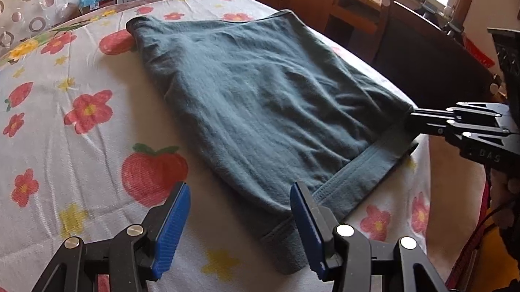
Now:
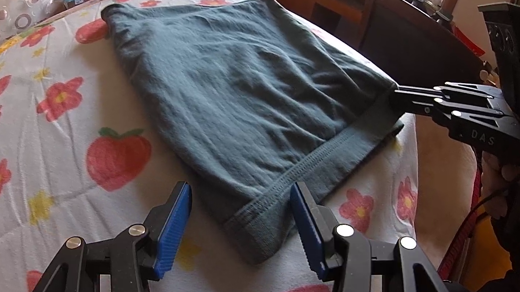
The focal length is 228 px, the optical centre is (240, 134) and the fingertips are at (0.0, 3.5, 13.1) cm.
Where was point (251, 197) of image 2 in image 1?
[288, 214]
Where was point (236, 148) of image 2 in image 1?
[272, 169]
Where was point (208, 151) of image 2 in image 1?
[247, 171]
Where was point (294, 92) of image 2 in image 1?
[320, 113]
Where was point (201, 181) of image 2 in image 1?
[241, 200]
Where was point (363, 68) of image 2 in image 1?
[383, 91]
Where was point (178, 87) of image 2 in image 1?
[213, 107]
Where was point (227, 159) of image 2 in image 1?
[265, 180]
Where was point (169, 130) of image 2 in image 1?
[209, 150]
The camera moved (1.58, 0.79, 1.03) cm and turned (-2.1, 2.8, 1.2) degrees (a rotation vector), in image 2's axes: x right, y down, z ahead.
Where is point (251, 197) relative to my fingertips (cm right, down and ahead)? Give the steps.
In image 1: (288, 214)
Lens distortion: too large to triangulate
Depth by eye ≈ 11.4 cm
Right of the camera = (x − centre x) × depth ÷ focal length = (251 − 240) × 11.4 ÷ 228 = 0.6 cm
Down from the camera = (y − centre y) × depth ÷ focal length = (197 − 134) × 11.4 ÷ 228 = 3.2 cm
From the fingertips = (right, down, depth) − fingertips = (0.6, 3.2, 11.4) − (0.0, 3.5, 13.1) = (0.6, -0.3, -1.7) cm
Would the fingertips close on that exact spot? yes
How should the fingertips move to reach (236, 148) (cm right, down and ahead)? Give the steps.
In image 1: (272, 169)
Lens distortion: small
With the camera's turn undone = (272, 169) rotated by (2.1, -2.8, -1.2) degrees = (261, 160)
Shift in x = 261 − 236 = 25 px
Pixels from centre = 261 − 240 = 21 px
Depth = (focal length × move right − pixels from centre × move ahead) ÷ shift = (228 × 1.58 − 21 × 1.03) ÷ 25 = (360.24 − 21.63) ÷ 25 = 338.61 ÷ 25 = 13.5 cm
Right of the camera = (x − centre x) × depth ÷ focal length = (236 − 240) × 13.5 ÷ 228 = -0.2 cm
Down from the camera = (y − centre y) × depth ÷ focal length = (148 − 134) × 13.5 ÷ 228 = 0.8 cm
From the fingertips = (right, down, depth) − fingertips = (-0.2, 0.8, 13.5) − (0.0, 3.5, 13.1) = (-0.2, -2.7, 0.4) cm
Would the fingertips close on that exact spot? no
